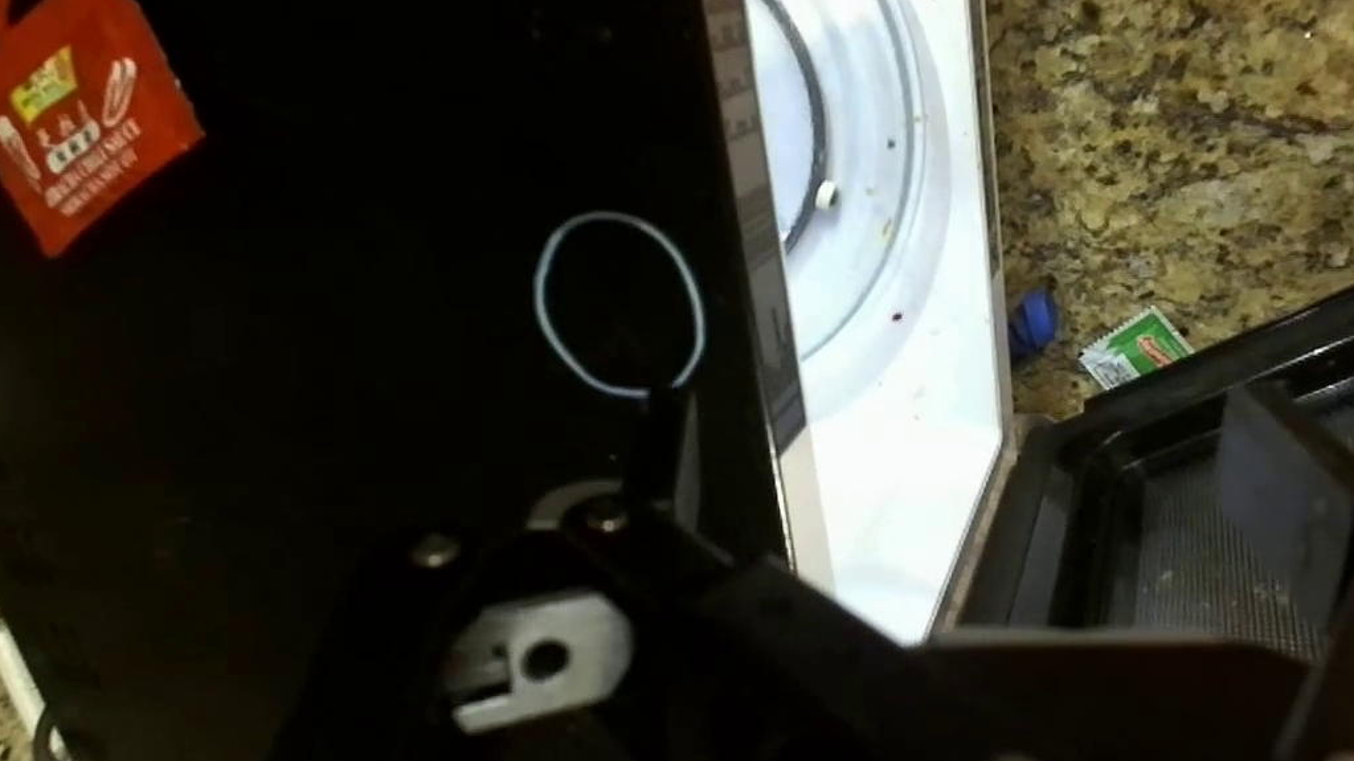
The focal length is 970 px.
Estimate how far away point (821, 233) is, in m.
0.42
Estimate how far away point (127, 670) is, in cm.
32.2
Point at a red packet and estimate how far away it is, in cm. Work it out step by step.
Pixel: (69, 102)
Edges: (23, 17), (130, 191)
Span in the image = sqrt((130 - 23)**2 + (191 - 17)**2) = 204 px
Physical span ~ 4.5 cm
Distance = focal length * physical span / span in the image = 970 * 4.5 / 204 = 21.4 cm
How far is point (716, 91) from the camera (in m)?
0.17
